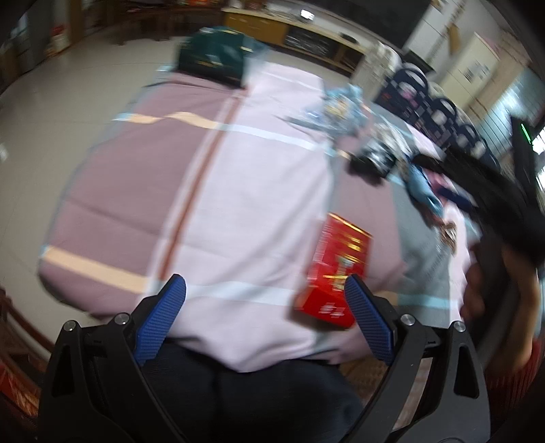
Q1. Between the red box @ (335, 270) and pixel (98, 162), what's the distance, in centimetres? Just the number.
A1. 28.0

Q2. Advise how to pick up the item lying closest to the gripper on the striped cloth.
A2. Close the fingers gently across its narrower sides and lift straight up, without squeezing hard enough to crush it.

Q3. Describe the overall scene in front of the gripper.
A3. A black gripper with blue finger pads faces a bed or similar surface covered with a striped cloth in white, mauve and grey. A red box-shaped item lies on the cloth, with several crumpled fabric or plastic items towards the far side. A blurry person in red holds a dark device at the right, and a pale floor is visible on the left.

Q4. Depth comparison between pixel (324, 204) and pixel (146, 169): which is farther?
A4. pixel (324, 204)

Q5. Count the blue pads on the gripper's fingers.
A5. Two blue pads.

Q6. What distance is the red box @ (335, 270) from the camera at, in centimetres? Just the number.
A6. 17.5

